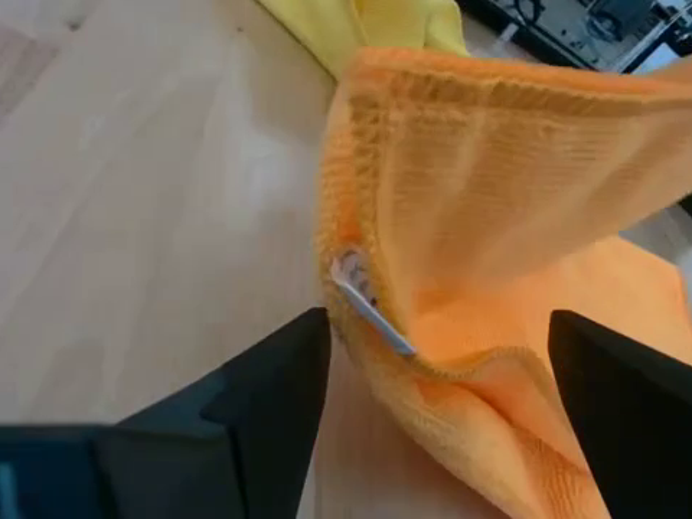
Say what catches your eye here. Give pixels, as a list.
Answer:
- white tag (362, 306)

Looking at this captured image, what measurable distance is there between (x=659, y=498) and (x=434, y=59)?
7.9cm

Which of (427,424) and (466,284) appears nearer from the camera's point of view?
(427,424)

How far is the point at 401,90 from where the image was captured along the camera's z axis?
0.085m

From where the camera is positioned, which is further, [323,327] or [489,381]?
[489,381]

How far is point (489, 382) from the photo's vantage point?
129mm

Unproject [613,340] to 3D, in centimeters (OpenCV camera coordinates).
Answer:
(4.8, 1.5, 8.0)

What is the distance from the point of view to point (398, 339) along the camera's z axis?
0.359ft

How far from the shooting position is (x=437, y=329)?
0.153 meters

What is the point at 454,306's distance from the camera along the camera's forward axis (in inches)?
6.42

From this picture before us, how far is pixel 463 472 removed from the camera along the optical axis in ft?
0.398

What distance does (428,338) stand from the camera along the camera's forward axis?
148 mm

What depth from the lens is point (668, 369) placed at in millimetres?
68

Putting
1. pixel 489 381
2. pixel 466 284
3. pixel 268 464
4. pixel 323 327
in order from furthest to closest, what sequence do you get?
pixel 466 284 > pixel 489 381 > pixel 323 327 > pixel 268 464

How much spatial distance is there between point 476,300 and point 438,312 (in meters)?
0.021

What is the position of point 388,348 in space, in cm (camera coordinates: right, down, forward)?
(1.1, 2.2, 11.4)

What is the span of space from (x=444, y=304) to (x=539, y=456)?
56mm
